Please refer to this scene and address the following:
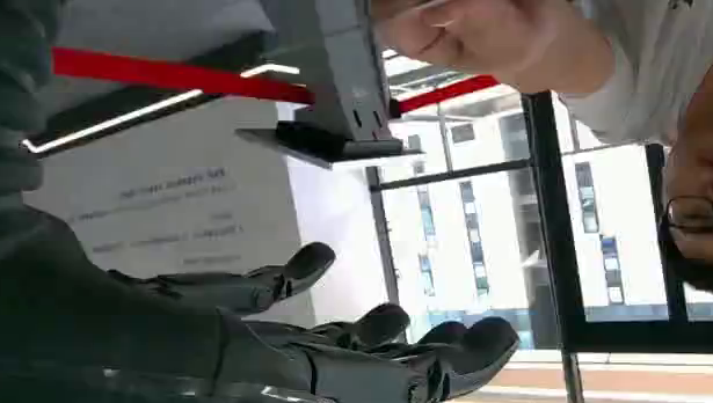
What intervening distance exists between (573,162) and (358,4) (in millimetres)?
2252

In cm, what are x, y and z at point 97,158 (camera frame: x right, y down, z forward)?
(-200.7, -33.8, 399.4)

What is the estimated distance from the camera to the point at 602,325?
315.4 centimetres

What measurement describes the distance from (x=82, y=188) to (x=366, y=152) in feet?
11.93

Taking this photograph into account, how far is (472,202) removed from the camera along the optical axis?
3.74 meters

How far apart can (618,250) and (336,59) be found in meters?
2.60

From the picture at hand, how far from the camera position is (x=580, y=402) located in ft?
11.23

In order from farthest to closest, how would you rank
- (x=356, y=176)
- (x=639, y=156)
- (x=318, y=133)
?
(x=356, y=176)
(x=639, y=156)
(x=318, y=133)

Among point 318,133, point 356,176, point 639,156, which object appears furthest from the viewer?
point 356,176

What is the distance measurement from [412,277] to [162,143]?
2136mm

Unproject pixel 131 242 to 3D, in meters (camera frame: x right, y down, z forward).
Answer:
(-1.709, 0.315, 3.897)

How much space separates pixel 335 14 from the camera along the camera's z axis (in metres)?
1.30

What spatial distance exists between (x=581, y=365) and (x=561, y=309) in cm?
70.5

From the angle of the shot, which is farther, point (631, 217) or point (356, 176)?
point (356, 176)

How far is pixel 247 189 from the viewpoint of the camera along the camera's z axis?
3.29m

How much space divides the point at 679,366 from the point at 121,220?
4.21 metres

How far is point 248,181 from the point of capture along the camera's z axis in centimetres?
327.9

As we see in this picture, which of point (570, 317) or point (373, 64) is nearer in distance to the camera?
point (373, 64)

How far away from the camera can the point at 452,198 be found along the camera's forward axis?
381.3cm

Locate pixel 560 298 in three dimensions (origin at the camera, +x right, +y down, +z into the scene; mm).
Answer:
(1336, 633, 3203)

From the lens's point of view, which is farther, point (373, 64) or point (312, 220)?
point (312, 220)

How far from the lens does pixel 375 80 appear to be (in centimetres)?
142.1

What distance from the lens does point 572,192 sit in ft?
10.54
